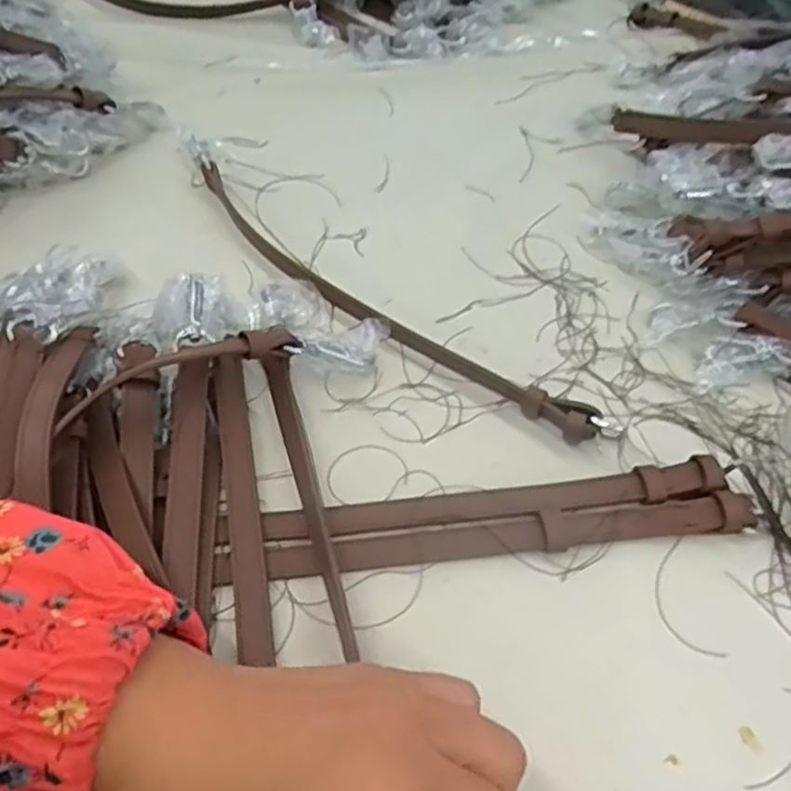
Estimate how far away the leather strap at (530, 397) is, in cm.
43.9
